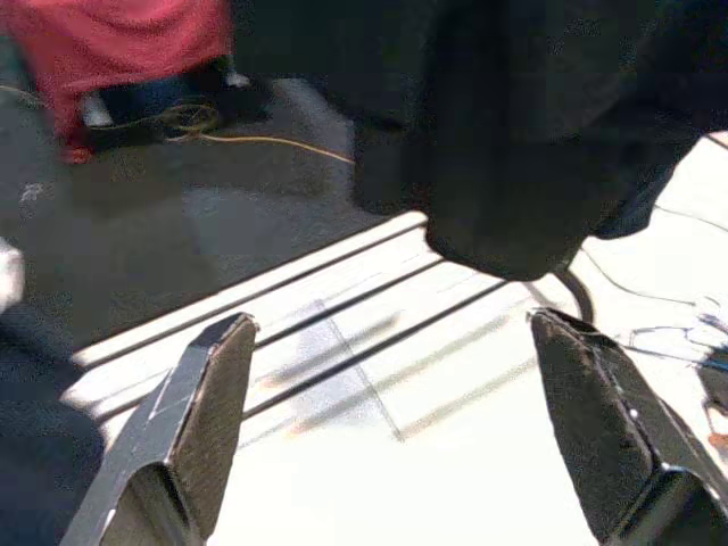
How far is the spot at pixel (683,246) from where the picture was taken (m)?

1.009 meters

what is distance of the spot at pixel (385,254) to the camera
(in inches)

40.3 inches

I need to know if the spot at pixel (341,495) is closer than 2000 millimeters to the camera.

Yes

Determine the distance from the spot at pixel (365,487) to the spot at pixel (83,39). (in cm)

104.5 centimeters

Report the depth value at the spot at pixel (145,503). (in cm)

6.6 centimeters

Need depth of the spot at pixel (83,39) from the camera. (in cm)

96.3 centimeters

